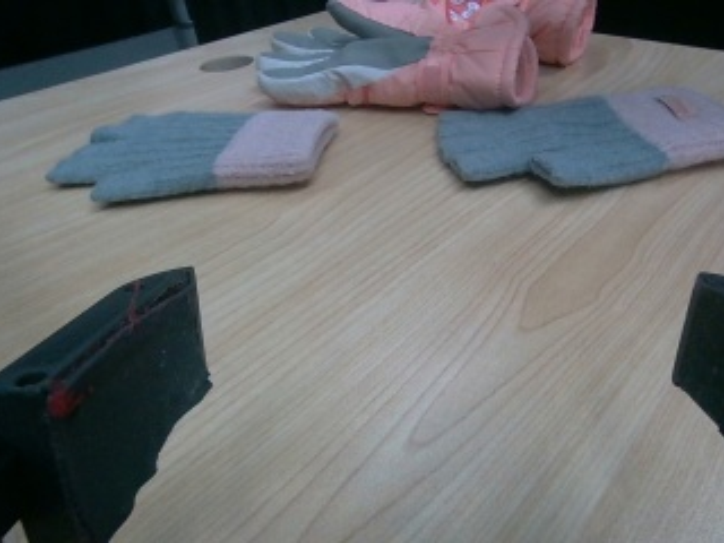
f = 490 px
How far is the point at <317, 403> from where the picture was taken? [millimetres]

155 mm

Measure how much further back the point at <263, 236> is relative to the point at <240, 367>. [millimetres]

61 mm

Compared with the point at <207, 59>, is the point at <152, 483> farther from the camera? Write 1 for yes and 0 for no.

0

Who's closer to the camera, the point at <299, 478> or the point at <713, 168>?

the point at <299, 478>

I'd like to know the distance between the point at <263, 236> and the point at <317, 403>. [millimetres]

101 mm

